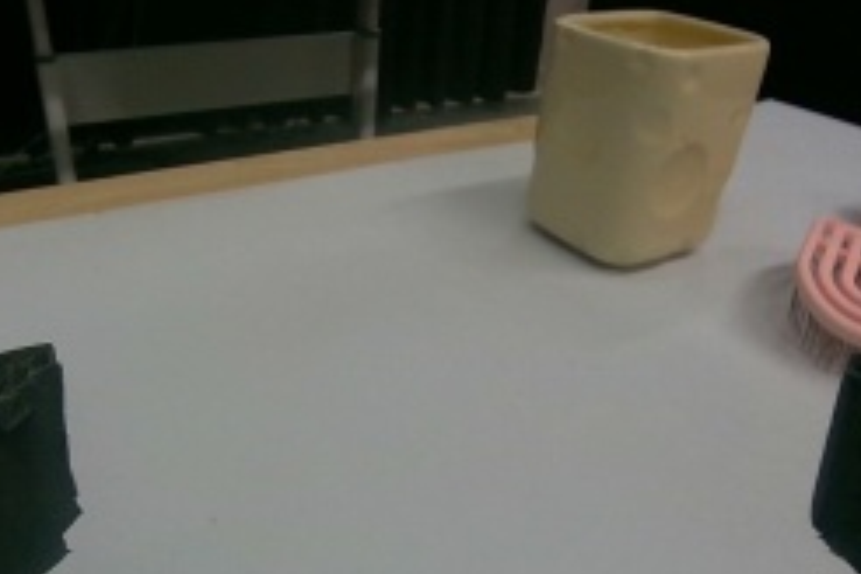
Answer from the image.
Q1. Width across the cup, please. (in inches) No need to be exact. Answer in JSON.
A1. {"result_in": 4}

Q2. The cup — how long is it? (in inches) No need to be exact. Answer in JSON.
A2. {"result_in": 6}

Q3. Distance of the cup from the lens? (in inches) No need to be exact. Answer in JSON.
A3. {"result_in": 13}

